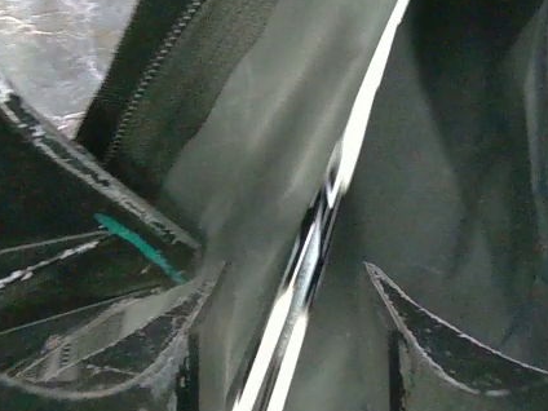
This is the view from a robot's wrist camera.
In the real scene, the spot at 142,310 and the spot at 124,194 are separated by 0.04 metres, point to point.
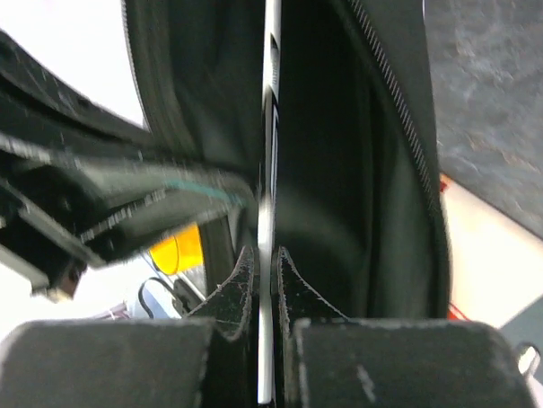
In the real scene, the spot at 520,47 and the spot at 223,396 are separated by 0.27 metres, point to point.
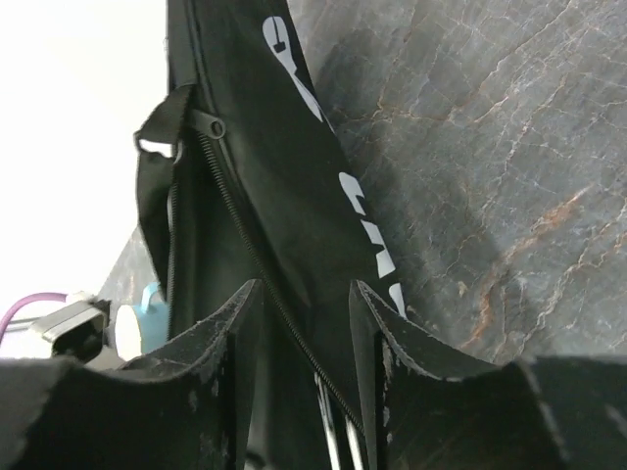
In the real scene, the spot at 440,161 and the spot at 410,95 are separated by 0.06 metres, point to point.
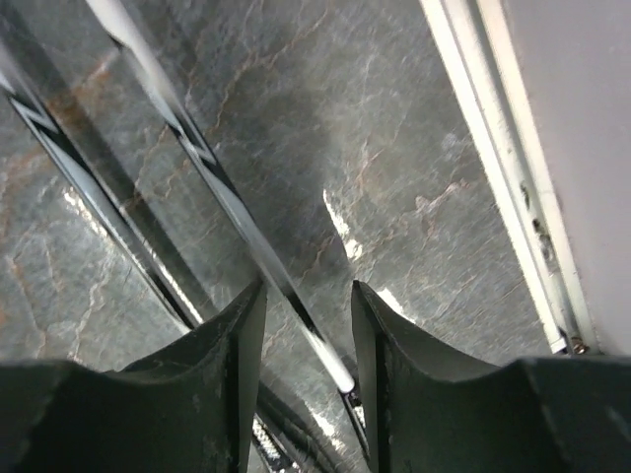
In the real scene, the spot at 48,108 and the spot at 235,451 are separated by 0.11 metres, point to point.
